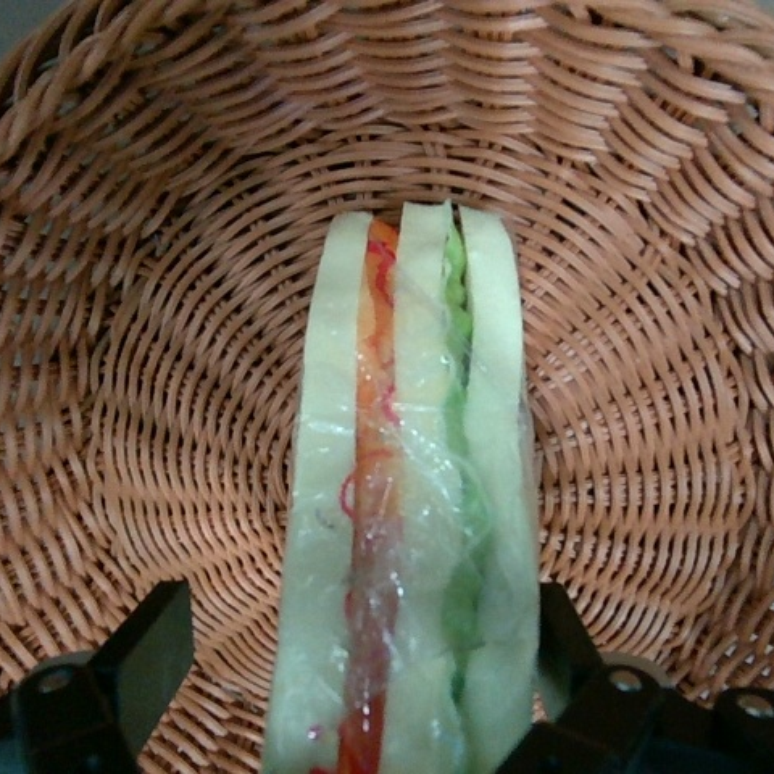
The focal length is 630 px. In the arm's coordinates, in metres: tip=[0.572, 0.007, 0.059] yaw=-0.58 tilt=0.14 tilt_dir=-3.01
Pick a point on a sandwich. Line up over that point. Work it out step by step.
Sandwich: pixel (408, 532)
Where the gripper would land: (365, 595)
Error right in the picture: about 0.015 m
Error up in the picture: about 0.032 m
Picture right, in the arm's axes = (cos(yaw), sin(yaw)) = (cos(-0.58), sin(-0.58)) = (0.836, -0.548)
Picture up, in the arm's axes = (-sin(yaw), cos(yaw)) = (0.548, 0.836)
Move = error right * picture right + error up * picture up = 0.015 * (0.836, -0.548) + 0.032 * (0.548, 0.836) = (0.030, 0.019) m
Goal = tip + move = (0.572, 0.007) + (0.030, 0.019) = (0.602, 0.026) m
Length of the move = sqrt(0.030^2 + 0.019^2) = 0.036 m
Lined up before moving (within 0.02 m)? 0.036 >= 0.02, so no
